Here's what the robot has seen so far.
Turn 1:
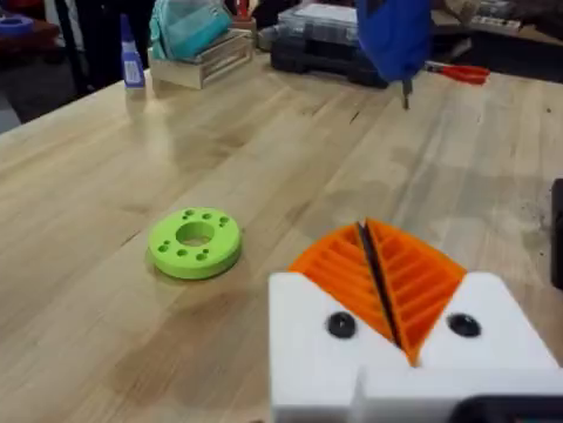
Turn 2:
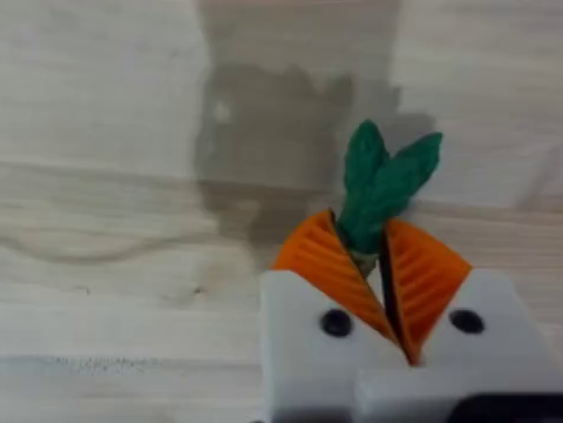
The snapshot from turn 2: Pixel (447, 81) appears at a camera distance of 8.0 inches.
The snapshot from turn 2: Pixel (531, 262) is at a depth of 11.1 inches.
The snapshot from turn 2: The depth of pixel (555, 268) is 11.3 inches.
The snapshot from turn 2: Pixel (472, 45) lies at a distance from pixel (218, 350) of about 9.1 inches.
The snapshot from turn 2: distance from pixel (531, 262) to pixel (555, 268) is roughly 0.8 inches
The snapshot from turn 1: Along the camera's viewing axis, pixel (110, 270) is 15.5 inches out.
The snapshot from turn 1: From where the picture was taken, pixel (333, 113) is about 27.4 inches away.
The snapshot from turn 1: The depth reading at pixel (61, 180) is 20.1 inches.
